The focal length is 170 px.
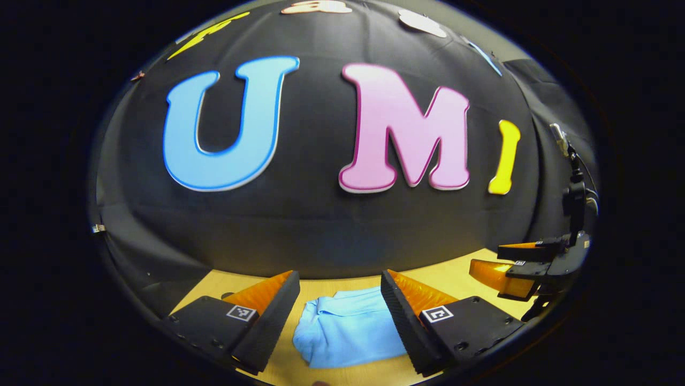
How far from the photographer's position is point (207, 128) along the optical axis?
238mm

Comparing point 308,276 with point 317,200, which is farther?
point 308,276

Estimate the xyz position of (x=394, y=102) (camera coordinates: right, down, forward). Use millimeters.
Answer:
(107, -213, 285)

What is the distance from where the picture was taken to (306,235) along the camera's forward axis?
34.8 cm

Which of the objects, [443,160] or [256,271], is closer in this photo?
[443,160]

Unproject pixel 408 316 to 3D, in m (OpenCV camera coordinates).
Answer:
(0.035, 0.071, 0.064)

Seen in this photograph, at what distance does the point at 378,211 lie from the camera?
0.346 meters

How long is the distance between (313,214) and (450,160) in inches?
13.16

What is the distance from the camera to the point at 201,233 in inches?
12.20

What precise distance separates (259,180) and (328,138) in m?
0.156

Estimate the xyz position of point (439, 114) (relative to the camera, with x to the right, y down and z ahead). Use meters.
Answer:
(0.223, -0.210, 0.304)

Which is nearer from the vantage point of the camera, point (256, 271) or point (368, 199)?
point (368, 199)

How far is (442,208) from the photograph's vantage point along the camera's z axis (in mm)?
368

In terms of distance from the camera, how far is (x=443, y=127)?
0.311 metres

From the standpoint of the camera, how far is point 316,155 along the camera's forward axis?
29.6 centimetres

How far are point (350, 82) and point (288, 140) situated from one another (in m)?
0.180

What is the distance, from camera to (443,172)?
0.334 metres

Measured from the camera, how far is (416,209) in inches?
14.05

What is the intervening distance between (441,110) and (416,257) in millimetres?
431

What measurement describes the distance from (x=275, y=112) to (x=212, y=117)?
0.140 m

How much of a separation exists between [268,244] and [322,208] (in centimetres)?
15.9
